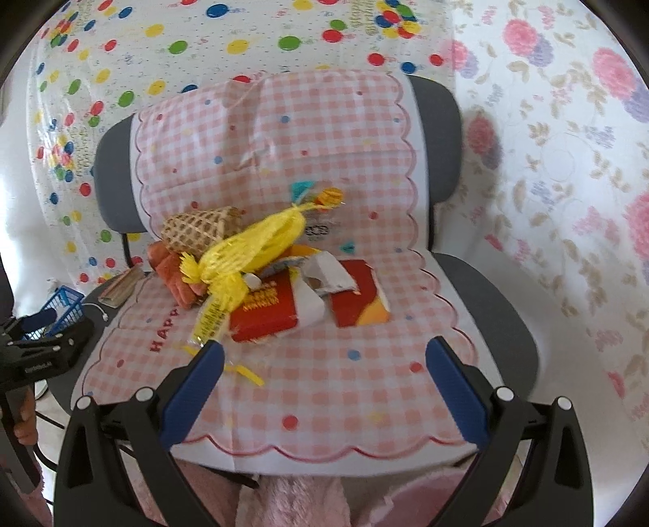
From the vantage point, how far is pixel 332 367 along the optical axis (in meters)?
0.262

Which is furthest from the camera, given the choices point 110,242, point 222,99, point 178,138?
point 110,242

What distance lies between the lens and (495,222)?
535 millimetres

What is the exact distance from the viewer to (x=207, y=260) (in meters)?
0.285

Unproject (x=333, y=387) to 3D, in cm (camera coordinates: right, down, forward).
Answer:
(1.0, 11.8, 24.1)

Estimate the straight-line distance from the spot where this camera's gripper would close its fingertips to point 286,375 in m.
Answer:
0.148

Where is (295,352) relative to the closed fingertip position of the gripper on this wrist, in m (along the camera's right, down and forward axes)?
(-0.034, 0.053, 0.149)

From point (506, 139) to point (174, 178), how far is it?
733mm

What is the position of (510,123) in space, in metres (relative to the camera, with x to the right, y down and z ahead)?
(0.440, -0.356, 0.384)

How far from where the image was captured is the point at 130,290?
38.6cm

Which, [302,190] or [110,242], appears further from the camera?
[110,242]

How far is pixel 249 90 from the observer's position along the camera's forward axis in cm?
34.1

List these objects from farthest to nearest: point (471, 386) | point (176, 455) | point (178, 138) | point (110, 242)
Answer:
point (110, 242) > point (178, 138) > point (176, 455) > point (471, 386)

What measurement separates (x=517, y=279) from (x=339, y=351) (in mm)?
514

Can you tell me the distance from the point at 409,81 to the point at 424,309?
16.23 inches

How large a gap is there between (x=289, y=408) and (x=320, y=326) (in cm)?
11.7

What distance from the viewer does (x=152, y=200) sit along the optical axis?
1.326 ft

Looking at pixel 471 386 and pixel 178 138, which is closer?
pixel 471 386

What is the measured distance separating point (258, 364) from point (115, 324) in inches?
11.63

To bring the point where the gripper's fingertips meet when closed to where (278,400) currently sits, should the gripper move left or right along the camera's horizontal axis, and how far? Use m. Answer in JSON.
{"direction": "left", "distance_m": 0.046}

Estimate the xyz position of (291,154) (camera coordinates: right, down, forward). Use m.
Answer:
(-0.053, -0.201, 0.385)

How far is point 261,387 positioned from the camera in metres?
0.237

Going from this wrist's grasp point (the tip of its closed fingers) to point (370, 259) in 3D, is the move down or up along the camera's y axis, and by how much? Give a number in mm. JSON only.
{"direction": "up", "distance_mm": 64}

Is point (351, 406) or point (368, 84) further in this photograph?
point (368, 84)

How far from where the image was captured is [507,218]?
0.487 meters

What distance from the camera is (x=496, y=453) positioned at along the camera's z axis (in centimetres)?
3.9

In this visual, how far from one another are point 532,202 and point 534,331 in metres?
0.306
